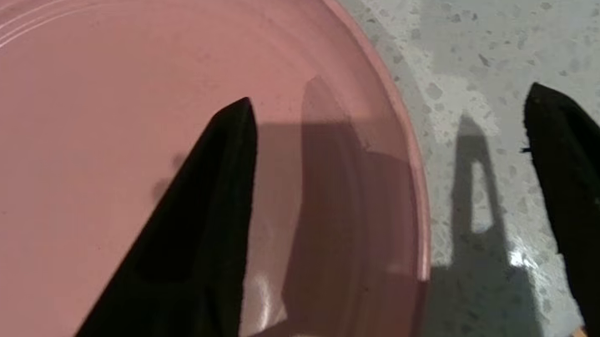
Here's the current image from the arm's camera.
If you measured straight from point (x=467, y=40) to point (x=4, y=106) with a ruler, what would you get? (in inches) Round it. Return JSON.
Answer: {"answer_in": 6}
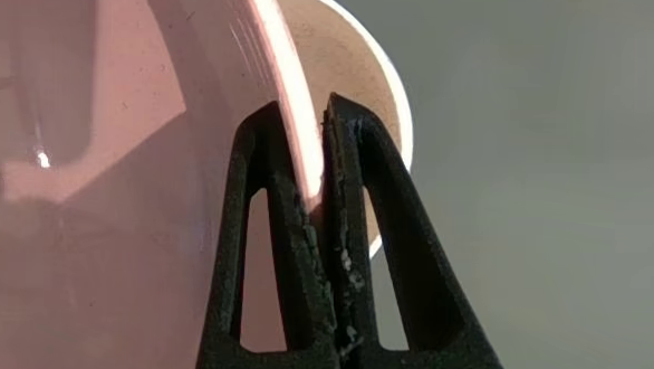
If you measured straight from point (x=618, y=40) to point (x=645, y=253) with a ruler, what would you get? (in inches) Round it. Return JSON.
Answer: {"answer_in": 3}
